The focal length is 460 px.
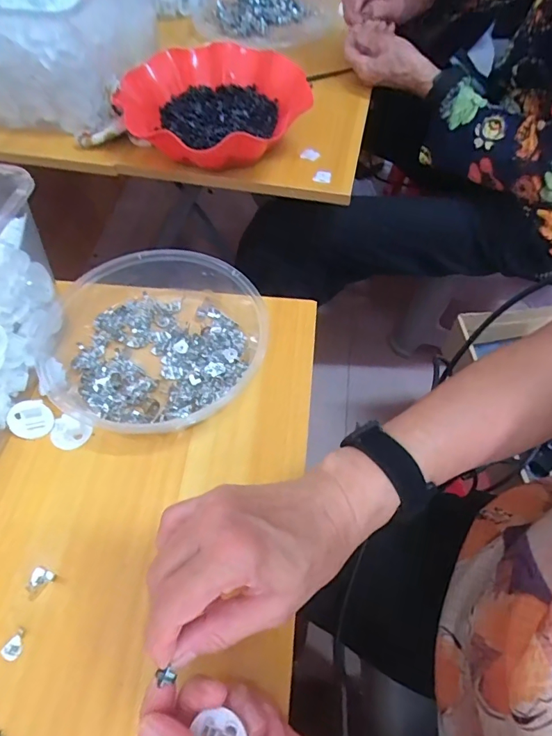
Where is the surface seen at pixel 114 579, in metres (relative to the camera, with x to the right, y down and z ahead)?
(-0.113, 0.148, 0.319)

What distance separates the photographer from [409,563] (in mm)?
408

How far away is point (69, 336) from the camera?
1.405ft

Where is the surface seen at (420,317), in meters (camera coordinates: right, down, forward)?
(0.329, -0.114, 1.037)

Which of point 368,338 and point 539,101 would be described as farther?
point 368,338

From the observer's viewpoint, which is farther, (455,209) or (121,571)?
(455,209)

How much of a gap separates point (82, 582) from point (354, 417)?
2.240ft

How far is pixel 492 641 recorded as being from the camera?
11.95 inches

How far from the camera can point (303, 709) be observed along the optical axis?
653 mm

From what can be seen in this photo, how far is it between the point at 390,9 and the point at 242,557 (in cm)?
79.1

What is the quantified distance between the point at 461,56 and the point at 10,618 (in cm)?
77.3

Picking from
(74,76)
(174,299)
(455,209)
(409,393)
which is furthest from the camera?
(409,393)

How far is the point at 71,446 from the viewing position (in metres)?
0.37

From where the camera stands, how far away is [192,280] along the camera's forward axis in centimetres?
44.6

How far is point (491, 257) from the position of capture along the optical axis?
0.67 m

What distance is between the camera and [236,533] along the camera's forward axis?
0.22 meters

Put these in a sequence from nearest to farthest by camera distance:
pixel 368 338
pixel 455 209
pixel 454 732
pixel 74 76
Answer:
1. pixel 454 732
2. pixel 74 76
3. pixel 455 209
4. pixel 368 338

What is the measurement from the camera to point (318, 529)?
0.809 feet

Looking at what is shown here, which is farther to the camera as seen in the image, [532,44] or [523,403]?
[532,44]

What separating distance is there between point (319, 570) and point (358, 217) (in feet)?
1.73

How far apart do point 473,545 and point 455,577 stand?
0.03m

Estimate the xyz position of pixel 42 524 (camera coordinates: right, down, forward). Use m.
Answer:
(-0.173, 0.115, 0.337)

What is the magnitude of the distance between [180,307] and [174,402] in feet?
0.36
